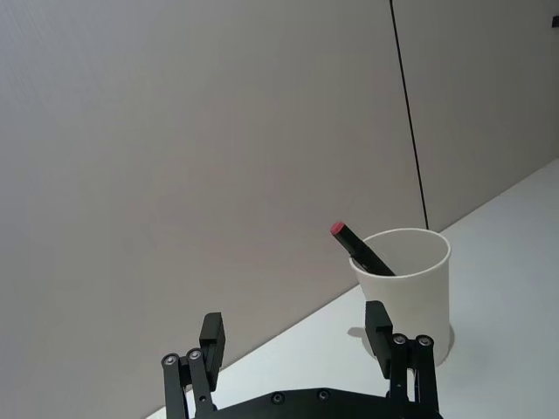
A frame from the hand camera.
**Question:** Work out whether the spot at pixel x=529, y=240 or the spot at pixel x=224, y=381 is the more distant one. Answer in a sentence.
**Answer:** That's the spot at pixel x=529, y=240.

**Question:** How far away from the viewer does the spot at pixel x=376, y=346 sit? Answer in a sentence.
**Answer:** The camera is 6.4 in from the spot at pixel x=376, y=346.

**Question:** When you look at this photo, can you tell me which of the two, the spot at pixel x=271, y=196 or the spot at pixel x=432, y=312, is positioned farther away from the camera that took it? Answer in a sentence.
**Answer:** The spot at pixel x=271, y=196 is further away.

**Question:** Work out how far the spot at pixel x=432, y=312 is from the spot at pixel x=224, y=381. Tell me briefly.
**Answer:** Close to 9.1 in.

